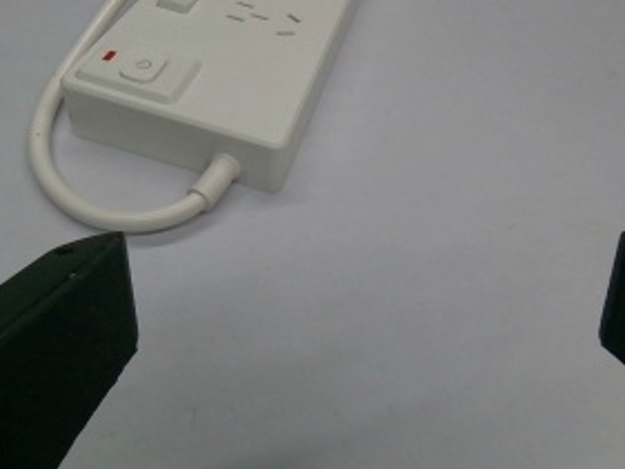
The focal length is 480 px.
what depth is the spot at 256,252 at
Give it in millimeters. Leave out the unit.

175

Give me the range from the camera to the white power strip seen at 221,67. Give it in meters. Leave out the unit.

0.196

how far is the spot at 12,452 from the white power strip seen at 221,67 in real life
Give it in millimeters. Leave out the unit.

164

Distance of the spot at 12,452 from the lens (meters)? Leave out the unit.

0.062

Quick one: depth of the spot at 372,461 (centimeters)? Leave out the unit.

13.7

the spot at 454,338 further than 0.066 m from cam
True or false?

True.

